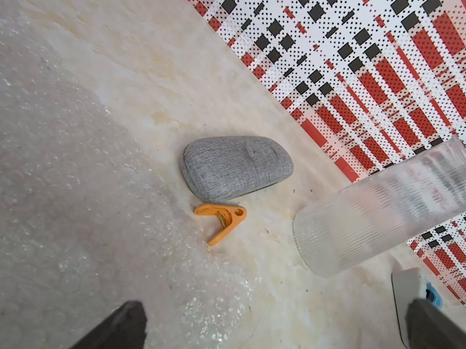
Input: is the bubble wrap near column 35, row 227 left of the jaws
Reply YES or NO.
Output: YES
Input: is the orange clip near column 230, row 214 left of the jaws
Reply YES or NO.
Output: YES
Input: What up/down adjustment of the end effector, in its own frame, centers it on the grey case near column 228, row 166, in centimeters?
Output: For the arm to point straight at the grey case near column 228, row 166, its up/down shift in the gripper frame is 3.3 cm down.
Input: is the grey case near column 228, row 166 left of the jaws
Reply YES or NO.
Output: YES
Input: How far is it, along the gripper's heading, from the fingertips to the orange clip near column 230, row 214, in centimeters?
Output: The orange clip near column 230, row 214: 14.9 cm.
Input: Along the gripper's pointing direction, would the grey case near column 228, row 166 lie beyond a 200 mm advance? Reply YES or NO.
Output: NO
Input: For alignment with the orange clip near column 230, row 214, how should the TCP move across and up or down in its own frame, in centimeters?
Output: You'd move 4.1 cm to the left and 7.3 cm down.
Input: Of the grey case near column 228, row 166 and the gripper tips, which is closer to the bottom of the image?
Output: The gripper tips are nearer the bottom of the image than the grey case near column 228, row 166.
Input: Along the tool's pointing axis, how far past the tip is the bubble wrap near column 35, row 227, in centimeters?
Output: 6.4 cm.
